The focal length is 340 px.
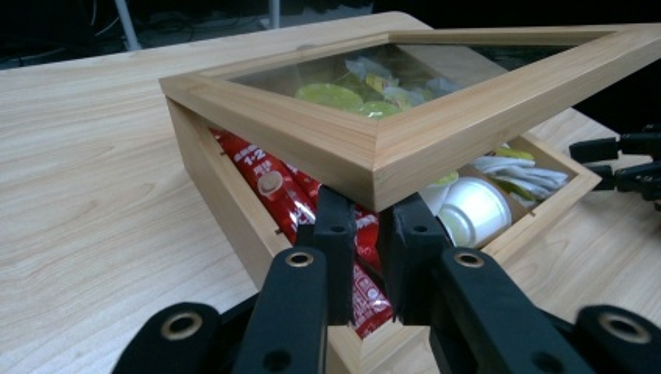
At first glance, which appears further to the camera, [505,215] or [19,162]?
[19,162]

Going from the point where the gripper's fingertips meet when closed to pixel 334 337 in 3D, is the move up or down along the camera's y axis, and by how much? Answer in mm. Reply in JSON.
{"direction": "down", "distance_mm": 57}

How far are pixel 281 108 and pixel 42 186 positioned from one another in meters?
0.253

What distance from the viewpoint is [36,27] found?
1.407 m

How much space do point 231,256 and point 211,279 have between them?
0.022 metres

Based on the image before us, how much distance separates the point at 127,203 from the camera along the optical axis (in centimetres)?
26.9

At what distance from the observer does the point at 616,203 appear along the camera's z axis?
13.28 inches

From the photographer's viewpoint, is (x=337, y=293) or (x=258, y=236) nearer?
(x=337, y=293)

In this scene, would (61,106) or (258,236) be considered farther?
(61,106)

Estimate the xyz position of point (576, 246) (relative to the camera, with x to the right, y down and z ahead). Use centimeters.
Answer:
(21.4, 5.2, 29.3)

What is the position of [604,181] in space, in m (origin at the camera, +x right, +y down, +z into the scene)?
(0.252, -0.005, 0.309)

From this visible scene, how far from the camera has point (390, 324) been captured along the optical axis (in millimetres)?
152

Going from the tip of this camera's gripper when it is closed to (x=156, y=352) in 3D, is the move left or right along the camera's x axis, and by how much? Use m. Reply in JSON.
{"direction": "left", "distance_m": 0.036}

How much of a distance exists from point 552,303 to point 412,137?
0.241 meters

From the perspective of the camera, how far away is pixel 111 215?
0.850 ft

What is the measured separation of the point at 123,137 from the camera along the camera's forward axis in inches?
12.51

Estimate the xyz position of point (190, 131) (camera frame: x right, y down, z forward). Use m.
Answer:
(-0.094, -0.037, 0.227)

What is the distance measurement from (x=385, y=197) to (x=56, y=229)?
0.270 meters

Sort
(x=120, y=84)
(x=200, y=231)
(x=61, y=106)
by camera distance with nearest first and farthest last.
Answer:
(x=200, y=231), (x=61, y=106), (x=120, y=84)

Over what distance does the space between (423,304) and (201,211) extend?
230 millimetres

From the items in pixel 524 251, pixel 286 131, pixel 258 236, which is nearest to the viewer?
pixel 286 131

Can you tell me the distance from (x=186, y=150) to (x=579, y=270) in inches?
13.09

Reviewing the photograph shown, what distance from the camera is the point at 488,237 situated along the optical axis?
0.717 ft

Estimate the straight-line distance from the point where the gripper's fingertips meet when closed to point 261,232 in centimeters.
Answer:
7.7

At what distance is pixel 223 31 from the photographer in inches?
77.35

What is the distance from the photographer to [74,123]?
0.324 m

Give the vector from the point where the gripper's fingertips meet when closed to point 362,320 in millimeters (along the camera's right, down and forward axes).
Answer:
(5, 55, 46)
